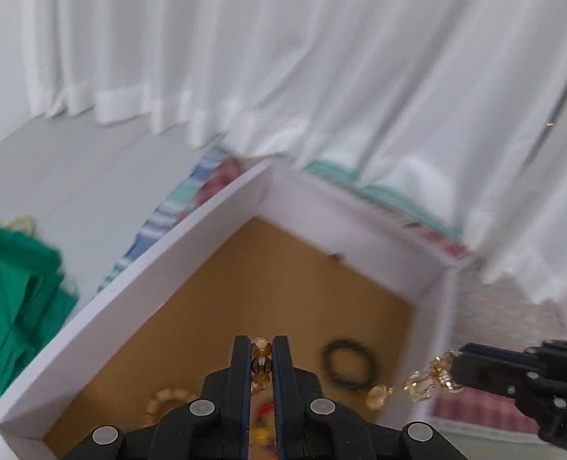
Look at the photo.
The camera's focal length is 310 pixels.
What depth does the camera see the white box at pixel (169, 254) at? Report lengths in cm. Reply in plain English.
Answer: The camera sees the white box at pixel (169, 254) at a depth of 30.7 cm.
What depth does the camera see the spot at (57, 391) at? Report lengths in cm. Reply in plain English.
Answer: The camera sees the spot at (57, 391) at a depth of 20.8 cm.
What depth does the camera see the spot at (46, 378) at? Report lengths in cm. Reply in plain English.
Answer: The camera sees the spot at (46, 378) at a depth of 18.7 cm.
